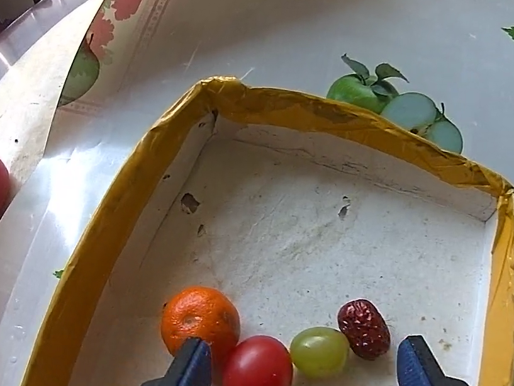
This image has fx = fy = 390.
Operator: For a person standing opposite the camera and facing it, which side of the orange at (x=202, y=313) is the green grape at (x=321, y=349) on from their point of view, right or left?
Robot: left
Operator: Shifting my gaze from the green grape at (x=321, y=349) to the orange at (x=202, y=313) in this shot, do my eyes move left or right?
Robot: left
